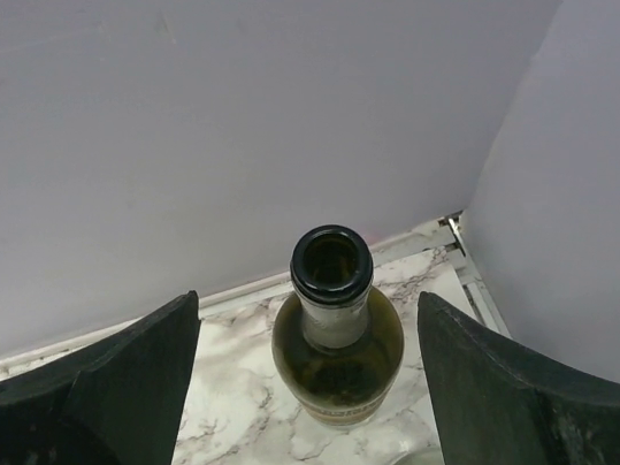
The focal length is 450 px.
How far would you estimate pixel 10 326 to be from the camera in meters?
0.408

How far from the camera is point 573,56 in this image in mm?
268

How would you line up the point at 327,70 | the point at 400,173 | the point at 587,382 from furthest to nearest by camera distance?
the point at 400,173 > the point at 327,70 > the point at 587,382

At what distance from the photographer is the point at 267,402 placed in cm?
40.9

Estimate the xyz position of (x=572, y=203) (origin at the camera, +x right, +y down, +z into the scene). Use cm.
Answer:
(18.3, -2.1, 30.8)

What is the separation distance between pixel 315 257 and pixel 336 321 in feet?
0.091

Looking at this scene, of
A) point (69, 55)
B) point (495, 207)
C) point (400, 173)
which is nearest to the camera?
point (69, 55)

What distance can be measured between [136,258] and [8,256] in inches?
3.44

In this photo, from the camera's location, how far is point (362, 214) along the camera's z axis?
425mm

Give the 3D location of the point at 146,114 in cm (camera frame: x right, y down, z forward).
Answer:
(-9.0, -6.5, 25.2)

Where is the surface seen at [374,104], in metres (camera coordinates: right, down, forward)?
(0.043, -0.085, 0.299)

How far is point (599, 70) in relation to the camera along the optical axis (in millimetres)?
250

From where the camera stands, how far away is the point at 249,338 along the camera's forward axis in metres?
0.438

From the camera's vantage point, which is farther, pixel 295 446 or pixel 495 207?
pixel 495 207

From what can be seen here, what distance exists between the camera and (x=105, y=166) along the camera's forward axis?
0.277 meters

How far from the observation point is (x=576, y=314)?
0.337 meters

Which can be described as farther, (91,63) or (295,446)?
(295,446)

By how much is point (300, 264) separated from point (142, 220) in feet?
0.714

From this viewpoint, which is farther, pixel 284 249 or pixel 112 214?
pixel 284 249

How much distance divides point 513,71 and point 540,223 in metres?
0.121

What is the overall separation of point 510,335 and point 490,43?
0.297 m

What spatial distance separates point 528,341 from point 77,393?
0.432 metres

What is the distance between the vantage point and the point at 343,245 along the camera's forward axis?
15.6cm
